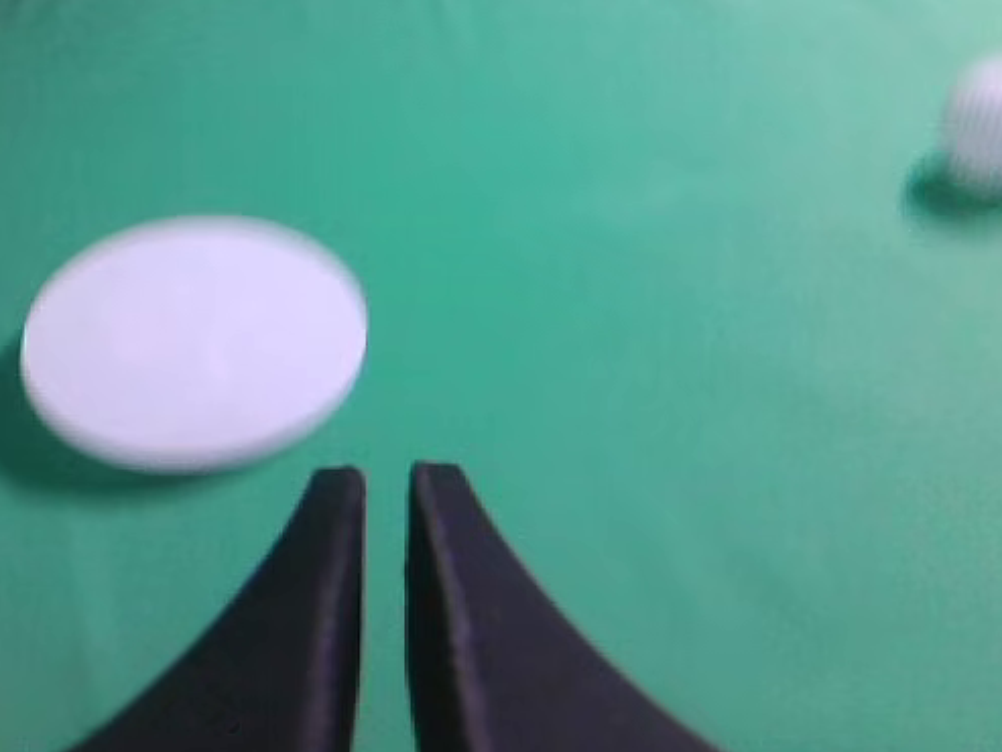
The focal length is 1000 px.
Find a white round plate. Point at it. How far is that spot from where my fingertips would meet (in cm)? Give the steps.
Where the fingertips would meet: pixel (390, 541), depth ≈ 12.0 cm
White round plate: pixel (194, 344), depth ≈ 34.8 cm
Forward = object depth - fingertip depth = 34.8 - 12.0 = 22.8 cm
Right of the fingertips ≈ -6.4 cm
Down from the fingertips ≈ -0.9 cm
Straight-line distance = √(forward² + right² + down²) = √(22.8² + (-6.4)² + (-0.9)²) = 23.7 cm
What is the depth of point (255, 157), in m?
0.459
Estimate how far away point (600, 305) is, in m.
0.354
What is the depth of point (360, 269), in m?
0.385
